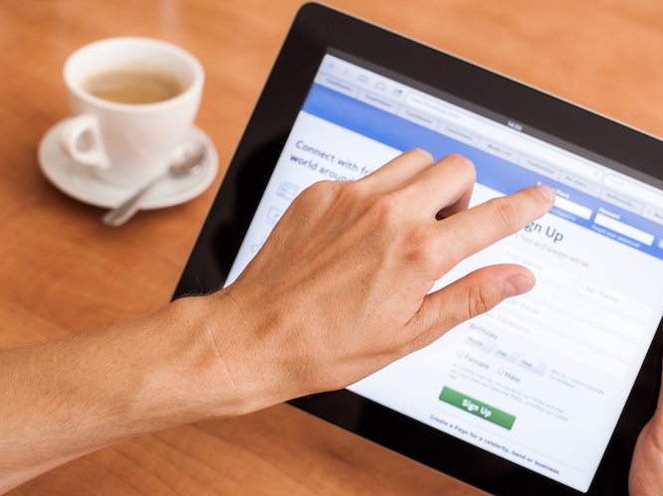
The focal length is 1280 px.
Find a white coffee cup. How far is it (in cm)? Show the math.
Position in the image: (129, 124)
Edges: (98, 176), (161, 41)
Size in pixels = sqrt((161 - 98)^2 + (176 - 41)^2) = 149 px
Real size ≈ 9.5 cm
Distance from the camera = focal length * real size / size in pixels = 1280 * 9.5 / 149 = 81.6 cm
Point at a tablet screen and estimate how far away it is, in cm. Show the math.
Position in the image: (571, 252)
Edges: (325, 58), (623, 404)
Size in pixels = sqrt((623 - 325)^2 + (404 - 58)^2) = 457 px
Real size ≈ 25.0 cm
Distance from the camera = focal length * real size / size in pixels = 1280 * 25.0 / 457 = 70.0 cm
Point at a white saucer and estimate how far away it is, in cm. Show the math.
Position in the image: (114, 193)
Edges: (43, 171), (212, 181)
Size in pixels = sqrt((212 - 43)^2 + (181 - 171)^2) = 169 px
Real size ≈ 11.0 cm
Distance from the camera = focal length * real size / size in pixels = 1280 * 11.0 / 169 = 83.3 cm
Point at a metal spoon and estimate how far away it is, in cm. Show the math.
Position in the image: (174, 171)
Edges: (105, 224), (204, 147)
Size in pixels = sqrt((204 - 105)^2 + (224 - 147)^2) = 125 px
Real size ≈ 8.2 cm
Distance from the camera = focal length * real size / size in pixels = 1280 * 8.2 / 125 = 84.0 cm
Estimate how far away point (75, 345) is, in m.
0.641
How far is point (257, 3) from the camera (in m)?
0.973
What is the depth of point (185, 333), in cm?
63.8
